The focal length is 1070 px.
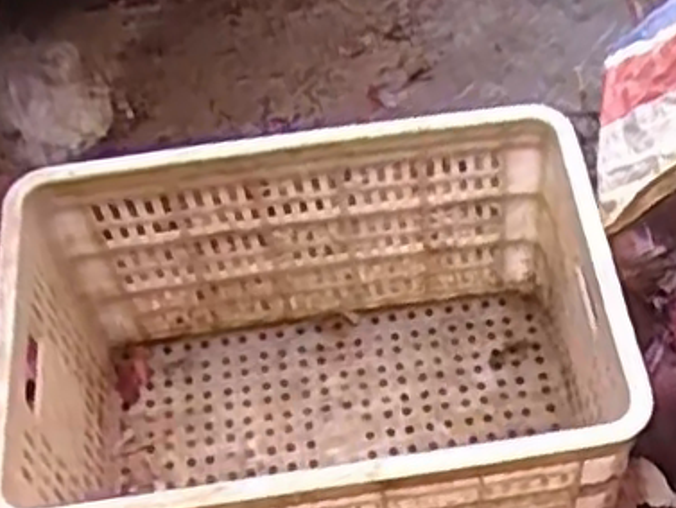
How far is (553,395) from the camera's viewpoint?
44.35 inches

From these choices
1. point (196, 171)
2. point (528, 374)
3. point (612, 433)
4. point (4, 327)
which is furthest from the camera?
point (528, 374)

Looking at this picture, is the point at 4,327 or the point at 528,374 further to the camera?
the point at 528,374

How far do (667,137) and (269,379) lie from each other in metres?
0.491

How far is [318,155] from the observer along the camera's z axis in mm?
1005

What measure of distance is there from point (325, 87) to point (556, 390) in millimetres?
569

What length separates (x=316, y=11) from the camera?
152.2 cm

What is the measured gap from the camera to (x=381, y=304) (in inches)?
47.61

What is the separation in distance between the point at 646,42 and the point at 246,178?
42.6 centimetres

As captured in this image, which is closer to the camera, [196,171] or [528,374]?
[196,171]

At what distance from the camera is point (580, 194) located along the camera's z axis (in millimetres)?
898

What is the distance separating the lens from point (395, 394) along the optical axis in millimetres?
1145

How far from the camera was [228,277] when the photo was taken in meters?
1.163

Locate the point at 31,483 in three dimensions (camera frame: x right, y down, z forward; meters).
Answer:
(-0.257, 0.194, 0.919)

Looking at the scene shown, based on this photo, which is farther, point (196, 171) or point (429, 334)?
point (429, 334)

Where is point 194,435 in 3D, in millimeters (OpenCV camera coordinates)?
(-151, 192, 1141)

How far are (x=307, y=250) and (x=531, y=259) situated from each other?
24.2 centimetres

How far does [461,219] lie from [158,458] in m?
0.404

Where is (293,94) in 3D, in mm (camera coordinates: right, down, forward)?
(-58, -213, 1469)

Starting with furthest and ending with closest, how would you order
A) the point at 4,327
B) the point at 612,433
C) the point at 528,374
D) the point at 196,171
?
the point at 528,374 → the point at 196,171 → the point at 4,327 → the point at 612,433

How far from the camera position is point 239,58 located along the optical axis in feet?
5.038

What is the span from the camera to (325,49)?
153.7 cm
